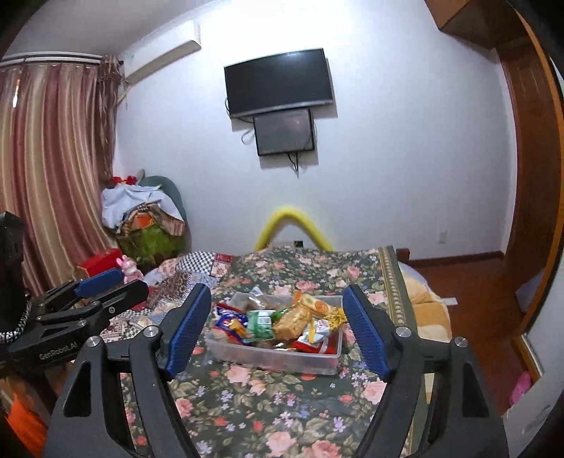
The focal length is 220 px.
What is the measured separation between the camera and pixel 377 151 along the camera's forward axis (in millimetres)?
1300

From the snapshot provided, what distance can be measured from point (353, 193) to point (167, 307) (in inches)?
52.52

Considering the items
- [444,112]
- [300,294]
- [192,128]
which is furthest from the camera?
[192,128]

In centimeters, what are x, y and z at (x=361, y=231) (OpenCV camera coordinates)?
(63.5, -1.9, 153.4)

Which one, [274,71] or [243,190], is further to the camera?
[243,190]

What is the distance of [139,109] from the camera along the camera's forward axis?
5.015ft

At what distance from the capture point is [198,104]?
142.7 centimetres

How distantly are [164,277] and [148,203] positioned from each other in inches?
26.97

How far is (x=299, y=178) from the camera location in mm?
1494

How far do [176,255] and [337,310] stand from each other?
1684mm

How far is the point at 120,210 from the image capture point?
137.5cm

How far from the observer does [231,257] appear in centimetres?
110.2

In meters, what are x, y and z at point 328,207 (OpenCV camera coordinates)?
(0.378, -0.190, 1.522)

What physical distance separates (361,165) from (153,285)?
4.869 ft

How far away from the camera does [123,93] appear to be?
147.9 cm

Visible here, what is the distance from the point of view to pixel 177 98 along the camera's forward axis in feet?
4.700

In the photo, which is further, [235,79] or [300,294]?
[235,79]

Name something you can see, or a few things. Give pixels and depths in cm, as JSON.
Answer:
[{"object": "box", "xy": [317, 364], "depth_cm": 31.7}]
